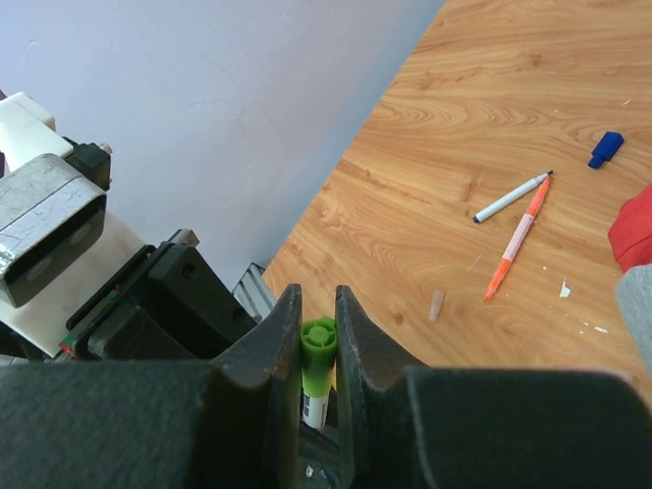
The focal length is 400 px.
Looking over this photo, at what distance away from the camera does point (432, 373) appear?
0.111 ft

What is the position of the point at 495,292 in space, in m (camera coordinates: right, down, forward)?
(0.163, 0.048, 0.372)

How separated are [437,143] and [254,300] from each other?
417mm

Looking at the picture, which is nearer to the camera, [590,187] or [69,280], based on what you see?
[69,280]

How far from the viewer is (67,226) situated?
12.7cm

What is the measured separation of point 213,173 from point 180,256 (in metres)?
0.57

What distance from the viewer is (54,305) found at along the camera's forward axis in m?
0.15

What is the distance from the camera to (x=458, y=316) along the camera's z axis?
0.39 metres

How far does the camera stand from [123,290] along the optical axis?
16.0cm

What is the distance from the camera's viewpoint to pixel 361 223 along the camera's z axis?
1.936 ft

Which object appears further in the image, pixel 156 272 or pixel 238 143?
pixel 238 143

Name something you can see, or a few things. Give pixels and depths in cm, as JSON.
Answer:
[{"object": "slim orange pen", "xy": [518, 238], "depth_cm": 37.3}, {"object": "lime-green plastic pen cap", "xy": [318, 341], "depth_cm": 12.2}, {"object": "small blue cap", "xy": [606, 148], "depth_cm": 34.6}]

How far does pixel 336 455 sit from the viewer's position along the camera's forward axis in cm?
17.2

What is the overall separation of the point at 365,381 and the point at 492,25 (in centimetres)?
65.5

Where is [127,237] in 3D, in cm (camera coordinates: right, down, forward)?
(-8.7, -0.2, 17.6)

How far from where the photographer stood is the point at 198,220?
0.73 meters

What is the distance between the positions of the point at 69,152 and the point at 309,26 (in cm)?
64.7

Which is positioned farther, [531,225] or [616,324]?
[531,225]
